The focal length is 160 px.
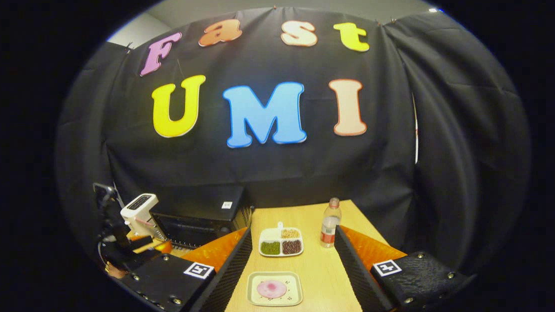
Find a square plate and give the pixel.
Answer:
(274, 289)

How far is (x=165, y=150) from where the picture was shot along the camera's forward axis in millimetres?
659

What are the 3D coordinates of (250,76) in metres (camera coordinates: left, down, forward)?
(0.120, -0.379, 0.591)

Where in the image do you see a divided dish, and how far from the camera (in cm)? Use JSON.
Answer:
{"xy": [281, 242], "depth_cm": 48.8}

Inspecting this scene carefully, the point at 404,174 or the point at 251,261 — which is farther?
the point at 404,174

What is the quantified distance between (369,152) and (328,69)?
0.463 meters

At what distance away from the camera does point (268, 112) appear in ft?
2.058

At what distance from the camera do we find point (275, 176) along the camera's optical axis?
694mm

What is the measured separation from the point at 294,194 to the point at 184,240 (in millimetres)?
532

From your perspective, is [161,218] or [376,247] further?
[161,218]

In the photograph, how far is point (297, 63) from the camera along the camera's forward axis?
1.884 ft

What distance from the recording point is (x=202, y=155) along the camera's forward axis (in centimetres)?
67.2

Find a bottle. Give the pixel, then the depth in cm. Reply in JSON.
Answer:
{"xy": [329, 229], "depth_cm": 42.1}

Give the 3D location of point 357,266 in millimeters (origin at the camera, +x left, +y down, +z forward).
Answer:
(-47, 76, 65)

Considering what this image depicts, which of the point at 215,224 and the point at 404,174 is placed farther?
the point at 404,174

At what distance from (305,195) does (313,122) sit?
0.379 m

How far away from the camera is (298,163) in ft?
2.222

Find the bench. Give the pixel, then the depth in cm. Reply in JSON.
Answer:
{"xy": [320, 279], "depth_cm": 30.9}

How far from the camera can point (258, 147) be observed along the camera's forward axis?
2.177ft

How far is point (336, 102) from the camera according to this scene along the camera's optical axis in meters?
0.608

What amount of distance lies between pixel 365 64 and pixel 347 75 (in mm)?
137
